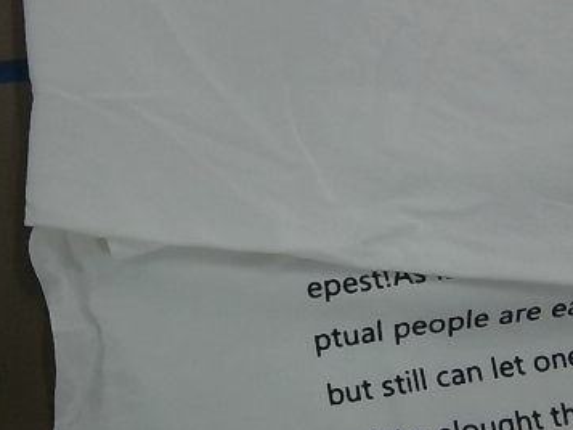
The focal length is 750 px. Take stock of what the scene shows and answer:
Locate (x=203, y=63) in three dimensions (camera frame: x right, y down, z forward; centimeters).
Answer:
(-3.6, -6.5, 32.4)

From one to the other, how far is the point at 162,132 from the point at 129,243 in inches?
1.97

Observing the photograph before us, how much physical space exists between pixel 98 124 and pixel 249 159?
6.5cm

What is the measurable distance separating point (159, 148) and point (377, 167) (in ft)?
0.301

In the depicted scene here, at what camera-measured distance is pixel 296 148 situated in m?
0.318

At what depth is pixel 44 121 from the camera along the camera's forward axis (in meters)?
0.306

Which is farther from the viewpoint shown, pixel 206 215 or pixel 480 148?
pixel 480 148

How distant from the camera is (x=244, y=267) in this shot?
30.1 cm

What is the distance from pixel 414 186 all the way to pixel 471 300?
0.172ft

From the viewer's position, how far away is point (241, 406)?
287mm

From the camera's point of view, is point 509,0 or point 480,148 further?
point 509,0

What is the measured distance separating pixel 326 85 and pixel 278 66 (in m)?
0.022

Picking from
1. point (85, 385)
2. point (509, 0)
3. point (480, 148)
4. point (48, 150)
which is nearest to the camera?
point (85, 385)

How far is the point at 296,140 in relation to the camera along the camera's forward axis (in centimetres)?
31.9

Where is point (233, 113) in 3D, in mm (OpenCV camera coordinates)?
(-23, -43, 319)

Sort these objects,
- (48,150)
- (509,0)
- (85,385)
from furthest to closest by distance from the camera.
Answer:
1. (509,0)
2. (48,150)
3. (85,385)

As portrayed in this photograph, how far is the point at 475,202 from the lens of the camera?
32.1 centimetres

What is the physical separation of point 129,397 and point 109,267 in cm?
5.2

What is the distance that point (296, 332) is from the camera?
29.9 cm

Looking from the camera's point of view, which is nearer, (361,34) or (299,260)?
(299,260)

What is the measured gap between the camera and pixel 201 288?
296 millimetres

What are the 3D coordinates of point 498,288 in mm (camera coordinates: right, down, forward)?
(86, 30, 312)

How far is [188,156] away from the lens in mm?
311
